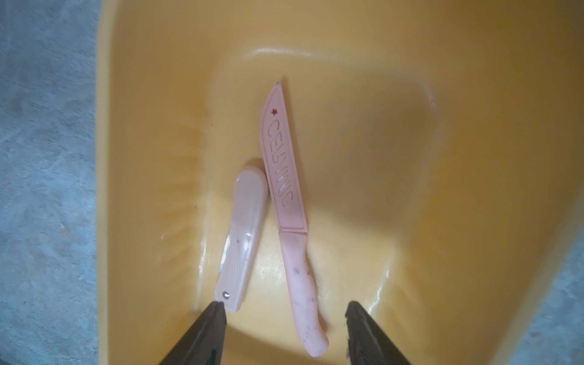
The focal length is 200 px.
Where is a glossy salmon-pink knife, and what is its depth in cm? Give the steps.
Position in the image: (276, 141)
Opposite edges: (277, 222), (305, 217)
Size in pixels = √((305 - 277)² + (222 - 217)²) = 28 px
Actual size ≈ 1.9 cm
Depth = focal length × actual size / size in pixels = 200 × 1.9 / 28 = 13.6 cm
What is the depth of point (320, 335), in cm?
15.0
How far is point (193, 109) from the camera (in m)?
0.125
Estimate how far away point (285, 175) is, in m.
0.133
